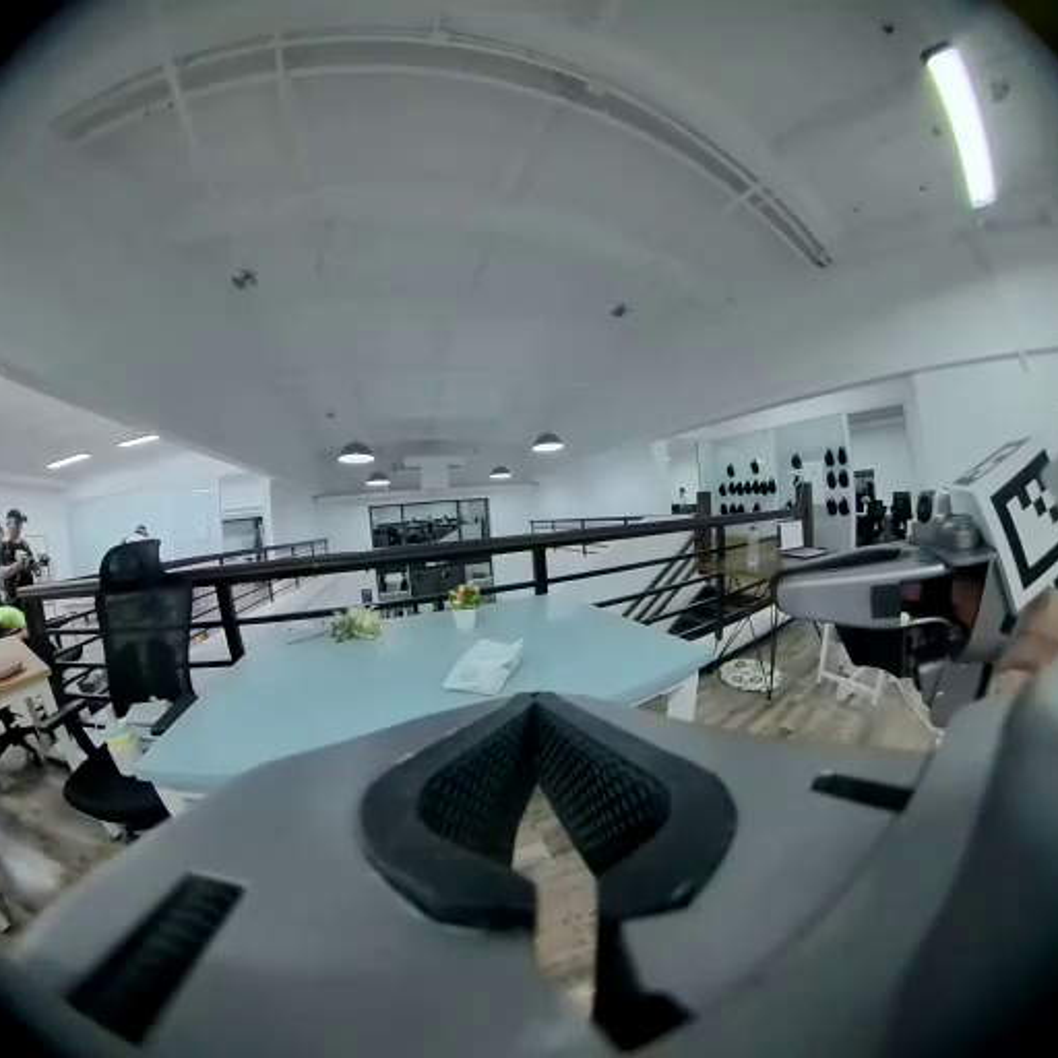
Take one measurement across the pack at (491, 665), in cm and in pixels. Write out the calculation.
Real span ~ 12.3 cm
Endpoints: (458, 661), (516, 669)
Span in the image = sqrt((516 - 458)**2 + (669 - 661)**2) = 59 px
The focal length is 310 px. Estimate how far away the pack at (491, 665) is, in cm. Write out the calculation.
Distance = focal length * real span / span in the image = 310 * 12.3 / 59 = 64.6 cm
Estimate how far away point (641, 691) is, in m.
0.57
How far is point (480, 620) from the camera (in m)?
1.04
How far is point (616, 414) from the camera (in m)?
4.46
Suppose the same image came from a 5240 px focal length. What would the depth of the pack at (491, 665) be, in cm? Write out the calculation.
Distance = focal length * real span / span in the image = 5240 * 12.3 / 59 = 1092.4 cm
